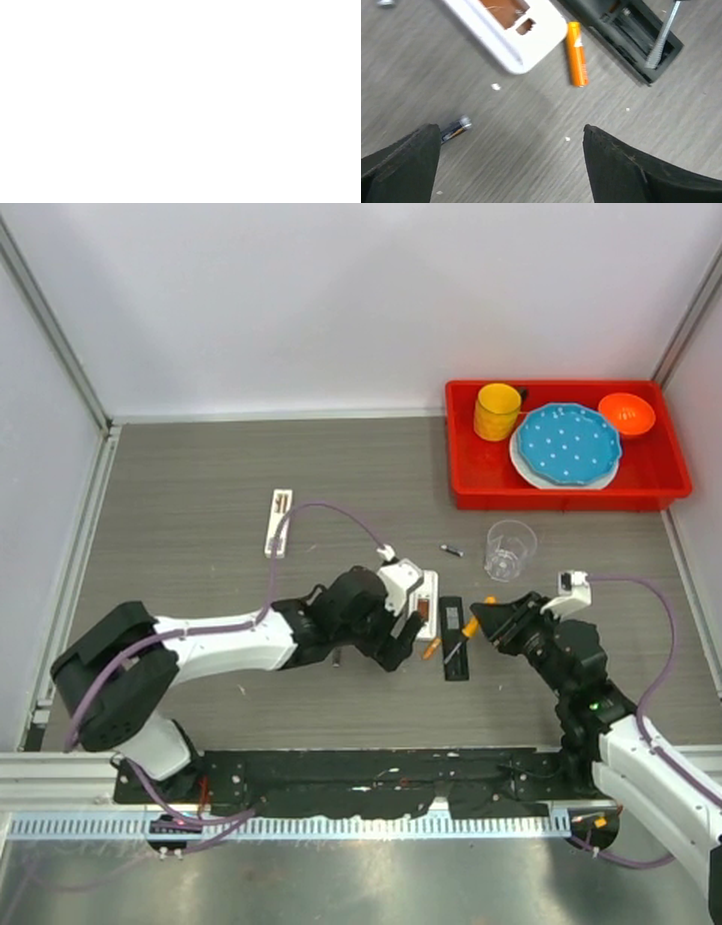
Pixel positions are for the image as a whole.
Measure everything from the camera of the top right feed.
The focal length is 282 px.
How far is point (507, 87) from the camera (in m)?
0.189
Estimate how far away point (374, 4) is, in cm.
17.4
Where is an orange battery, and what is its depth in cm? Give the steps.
Location: (576, 53)
Edges: (571, 22), (580, 87)
Apparent span = √((580 - 571)² + (87 - 22)²) = 66 px
True span ≈ 4.3 cm
Depth = focal length · true span / apparent span = 282 · 4.3 / 66 = 18.4 cm
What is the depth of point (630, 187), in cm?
9.0
